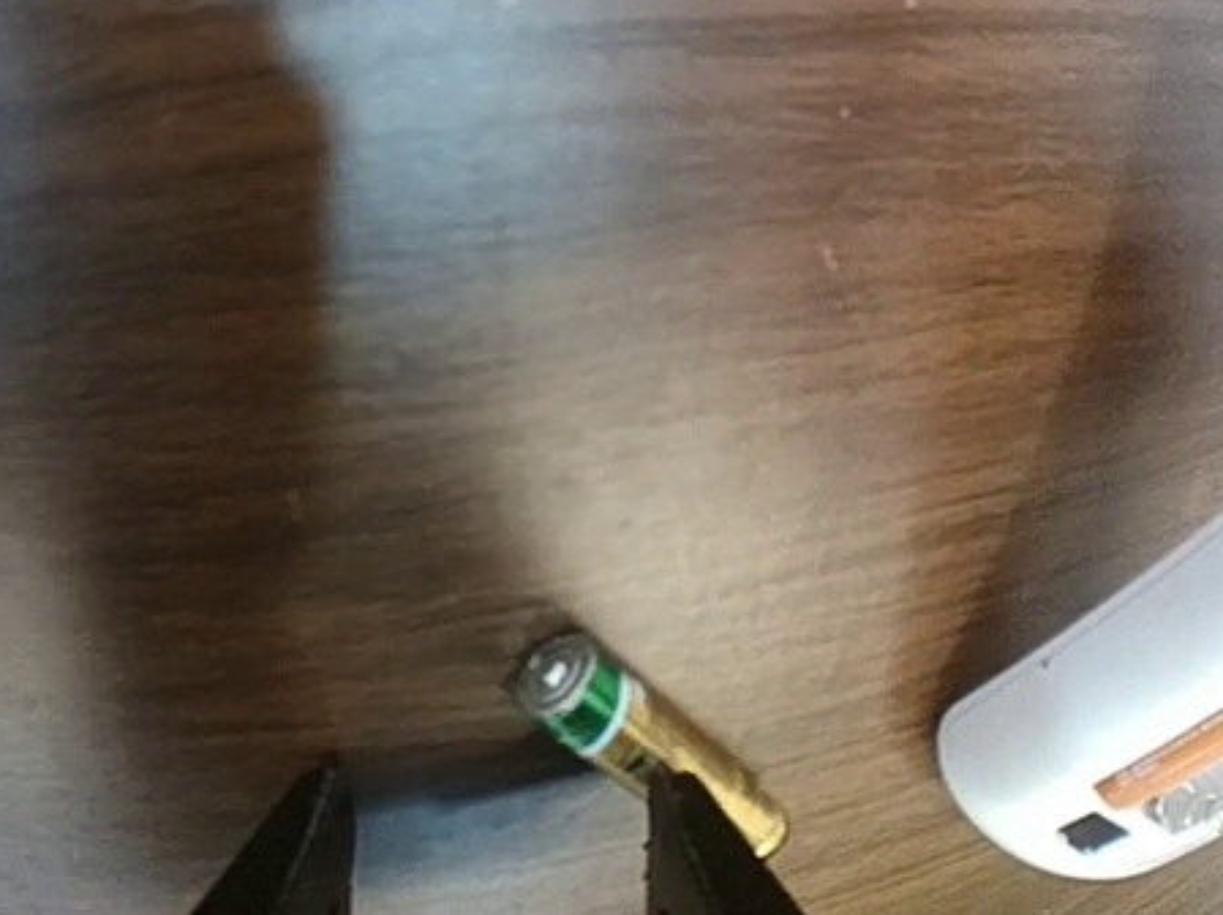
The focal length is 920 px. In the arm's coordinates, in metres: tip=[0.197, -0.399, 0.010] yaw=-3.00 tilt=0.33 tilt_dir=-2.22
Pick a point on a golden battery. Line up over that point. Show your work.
Golden battery: pixel (595, 706)
Where the gripper would land: (487, 782)
Offset right in the picture ~ 0.011 m
Offset up in the picture ~ 0.013 m
Picture right, in the arm's axes = (cos(yaw), sin(yaw)) = (cos(-3.00), sin(-3.00)) = (-0.990, -0.141)
Picture up, in the arm's axes = (-sin(yaw), cos(yaw)) = (0.141, -0.990)
Move = offset right * picture right + offset up * picture up = 0.011 * (-0.990, -0.141) + 0.013 * (0.141, -0.990) = (-0.009, -0.014) m
Goal = tip + move = (0.197, -0.399) + (-0.009, -0.014) = (0.188, -0.413) m
Length of the move = sqrt((-0.009)**2 + (-0.014)**2) = 0.017 m
Lined up before moving (within 0.02 m)? 0.017 < 0.02, so yes
